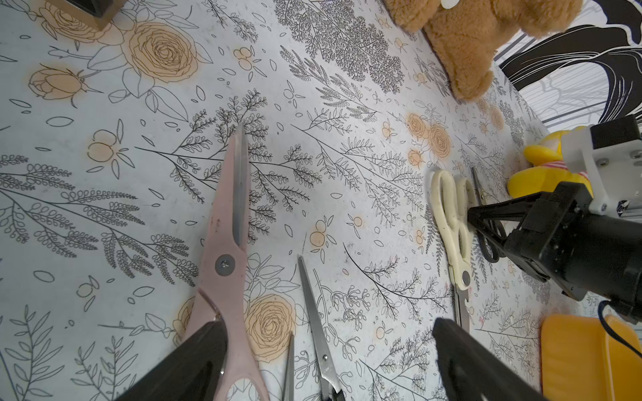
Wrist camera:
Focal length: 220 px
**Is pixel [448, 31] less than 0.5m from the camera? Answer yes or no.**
Yes.

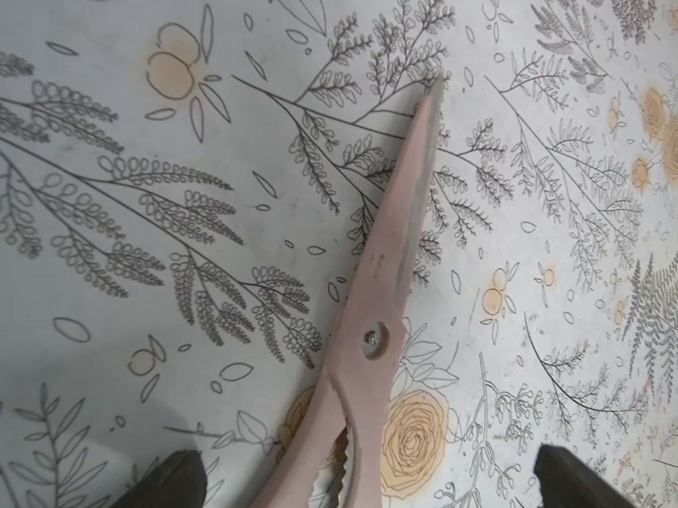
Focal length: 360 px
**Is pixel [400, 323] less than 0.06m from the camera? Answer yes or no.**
No.

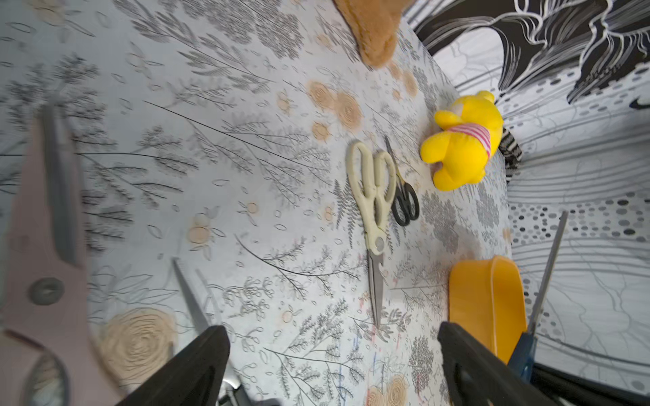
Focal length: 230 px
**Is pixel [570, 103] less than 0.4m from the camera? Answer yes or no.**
No.

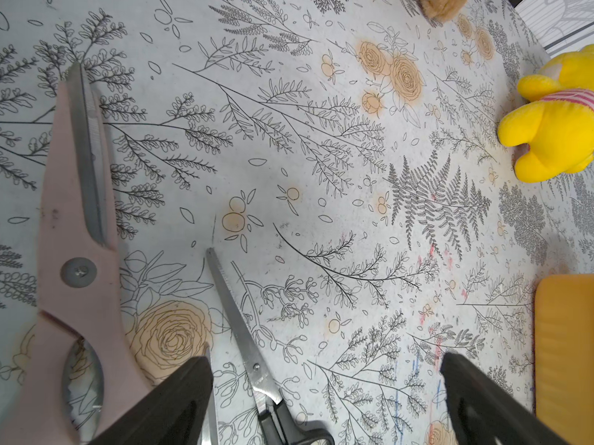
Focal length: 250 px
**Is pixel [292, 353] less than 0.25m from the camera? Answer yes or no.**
Yes.

